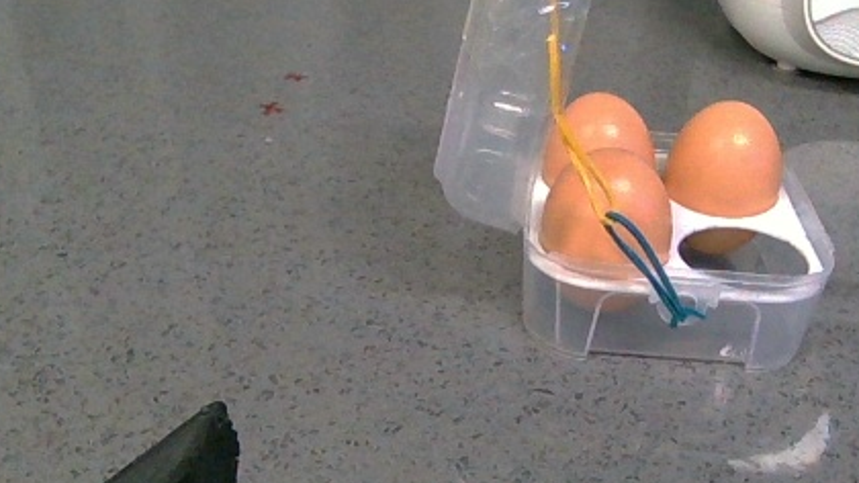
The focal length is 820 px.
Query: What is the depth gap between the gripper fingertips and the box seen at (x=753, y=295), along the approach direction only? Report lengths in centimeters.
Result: 13 centimetres.
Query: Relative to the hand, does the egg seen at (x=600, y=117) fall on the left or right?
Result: Right.
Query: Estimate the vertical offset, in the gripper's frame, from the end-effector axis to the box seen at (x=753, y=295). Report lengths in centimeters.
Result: Down by 6 centimetres.
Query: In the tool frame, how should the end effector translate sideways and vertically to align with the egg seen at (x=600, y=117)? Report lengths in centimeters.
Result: Right by 3 centimetres, then down by 3 centimetres.
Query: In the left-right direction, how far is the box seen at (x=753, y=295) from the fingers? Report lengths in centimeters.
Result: Right by 7 centimetres.
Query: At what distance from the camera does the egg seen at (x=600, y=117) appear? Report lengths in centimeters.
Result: 29 centimetres.
